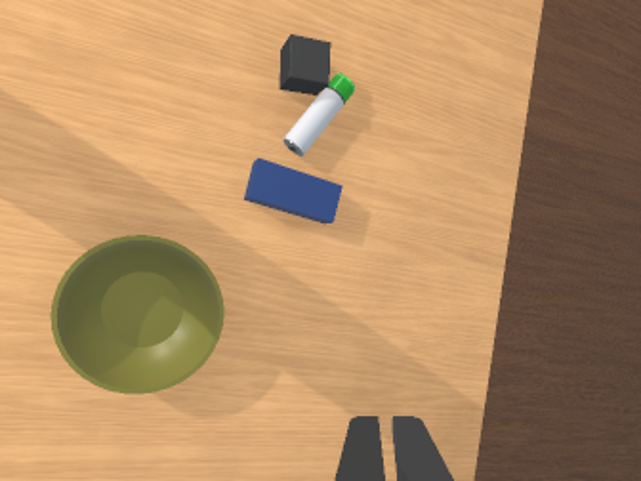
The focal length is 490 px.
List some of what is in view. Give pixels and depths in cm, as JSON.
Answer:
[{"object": "block", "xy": [292, 191], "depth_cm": 34.7}, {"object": "bowl", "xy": [138, 313], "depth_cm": 32.8}, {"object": "battery", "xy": [319, 115], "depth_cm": 35.7}]

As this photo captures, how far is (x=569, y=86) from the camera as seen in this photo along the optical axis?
1.235 metres

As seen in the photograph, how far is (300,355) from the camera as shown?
14.45 inches

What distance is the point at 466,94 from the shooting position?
16.50 inches

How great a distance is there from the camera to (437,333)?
406mm

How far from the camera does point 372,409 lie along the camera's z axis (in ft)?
1.264

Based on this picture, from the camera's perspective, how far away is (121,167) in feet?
1.088

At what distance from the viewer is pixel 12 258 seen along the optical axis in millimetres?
310

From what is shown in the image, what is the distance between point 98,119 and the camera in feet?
1.077
